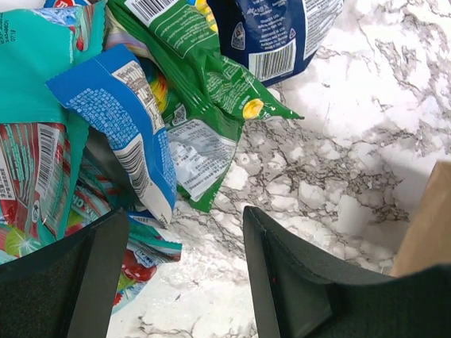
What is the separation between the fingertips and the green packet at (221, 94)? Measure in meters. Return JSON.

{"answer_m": 0.082}

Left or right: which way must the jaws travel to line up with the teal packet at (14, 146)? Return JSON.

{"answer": "left"}

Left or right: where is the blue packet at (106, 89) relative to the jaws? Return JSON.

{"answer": "left"}

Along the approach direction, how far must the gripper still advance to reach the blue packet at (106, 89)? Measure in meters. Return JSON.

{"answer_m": 0.048}

